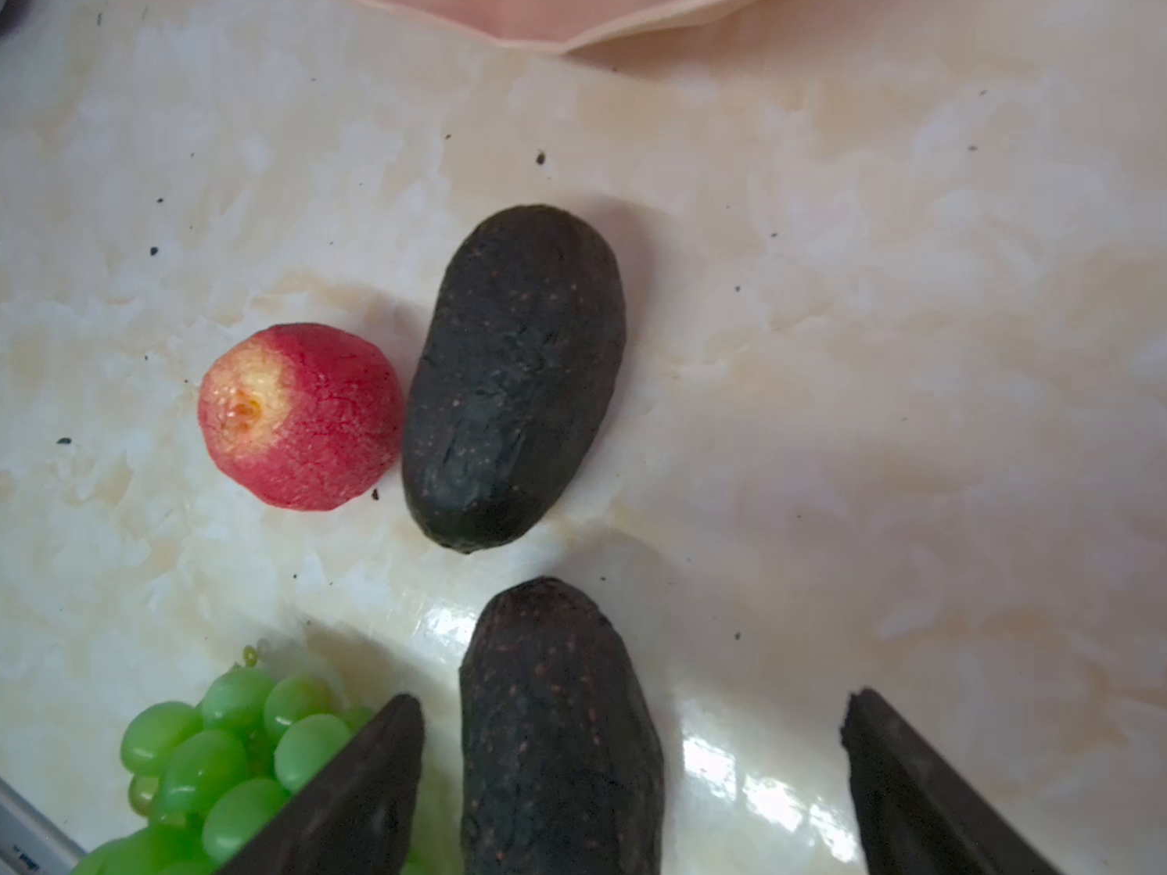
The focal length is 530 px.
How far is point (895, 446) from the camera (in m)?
0.149
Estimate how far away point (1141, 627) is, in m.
0.133
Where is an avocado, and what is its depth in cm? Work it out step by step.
Position in the image: (521, 357)
Edges: (464, 552), (564, 211)
Size in pixels = √((564 − 464)² + (552 − 211)²) = 355 px
Actual size ≈ 8.9 cm
Distance = focal length × actual size / size in pixels = 530 × 8.9 / 355 = 13.3 cm
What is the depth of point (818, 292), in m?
0.158
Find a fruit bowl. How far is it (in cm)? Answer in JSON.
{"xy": [552, 2], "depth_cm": 15.4}
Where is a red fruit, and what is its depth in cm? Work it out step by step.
Position in the image: (302, 399)
Edges: (293, 508), (307, 324)
Size in pixels = √((307 − 293)² + (508 − 324)²) = 185 px
Actual size ≈ 5.0 cm
Distance = focal length × actual size / size in pixels = 530 × 5.0 / 185 = 14.3 cm
